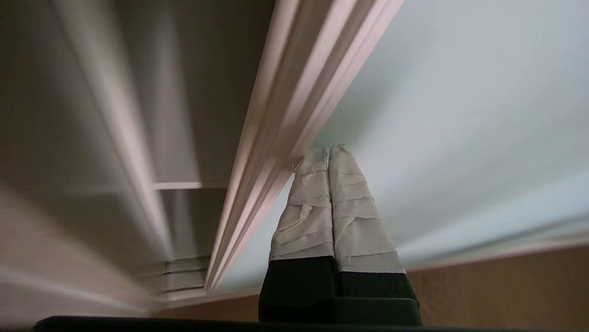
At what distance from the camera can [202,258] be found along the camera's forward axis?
0.787 metres

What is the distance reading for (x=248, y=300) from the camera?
844 millimetres
